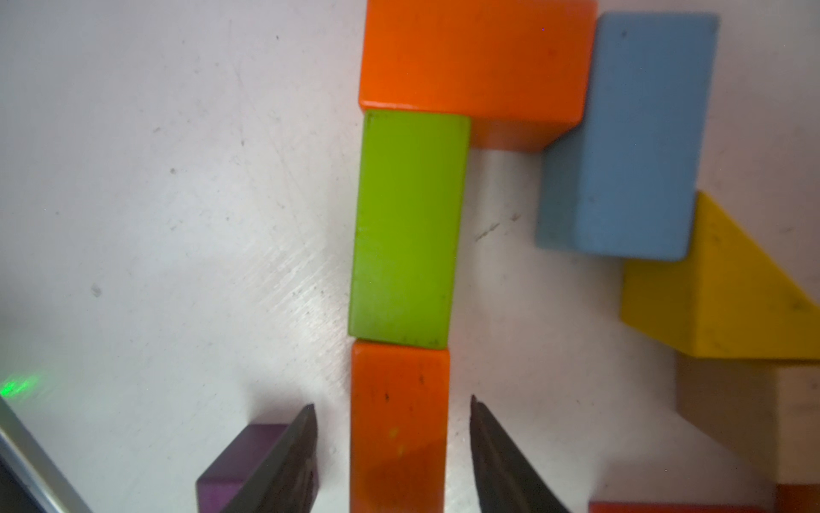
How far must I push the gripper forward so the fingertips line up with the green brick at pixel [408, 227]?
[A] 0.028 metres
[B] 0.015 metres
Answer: [B]
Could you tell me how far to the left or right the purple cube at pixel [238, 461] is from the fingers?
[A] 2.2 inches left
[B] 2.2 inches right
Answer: [A]
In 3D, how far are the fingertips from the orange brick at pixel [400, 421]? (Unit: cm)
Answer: 1.0 centimetres
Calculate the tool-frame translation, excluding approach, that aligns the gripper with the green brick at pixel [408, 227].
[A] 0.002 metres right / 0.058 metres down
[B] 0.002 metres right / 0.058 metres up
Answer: [B]
